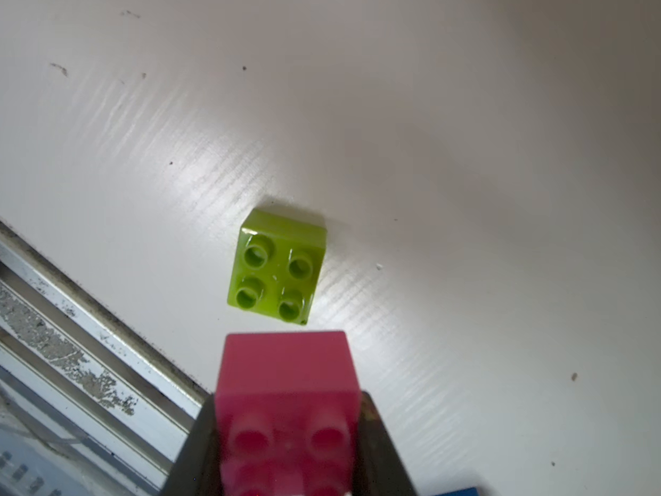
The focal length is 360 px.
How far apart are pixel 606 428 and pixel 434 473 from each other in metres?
0.080

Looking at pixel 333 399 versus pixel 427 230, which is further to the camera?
pixel 427 230

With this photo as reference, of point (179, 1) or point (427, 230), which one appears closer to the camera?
point (179, 1)

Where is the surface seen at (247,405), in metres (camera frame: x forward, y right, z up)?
(0.078, -0.018, -0.031)

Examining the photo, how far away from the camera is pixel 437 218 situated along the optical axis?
0.151 meters

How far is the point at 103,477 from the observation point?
0.186 meters

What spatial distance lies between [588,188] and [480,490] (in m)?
0.145

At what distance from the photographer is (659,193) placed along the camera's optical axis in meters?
0.153

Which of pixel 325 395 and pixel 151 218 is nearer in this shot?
pixel 325 395

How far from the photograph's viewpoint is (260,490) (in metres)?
0.081

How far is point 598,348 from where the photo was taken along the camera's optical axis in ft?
0.575

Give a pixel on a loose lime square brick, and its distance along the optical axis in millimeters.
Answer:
(279, 267), 132 millimeters

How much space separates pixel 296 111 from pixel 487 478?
0.617 feet

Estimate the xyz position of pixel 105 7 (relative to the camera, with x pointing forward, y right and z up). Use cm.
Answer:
(11.5, -8.3, 8.2)

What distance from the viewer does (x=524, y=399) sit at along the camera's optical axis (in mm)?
183

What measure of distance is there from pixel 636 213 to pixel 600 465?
0.116m

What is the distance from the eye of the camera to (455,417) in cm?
18.5

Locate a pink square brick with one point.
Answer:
(285, 399)

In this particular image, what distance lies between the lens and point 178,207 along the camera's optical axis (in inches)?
5.59
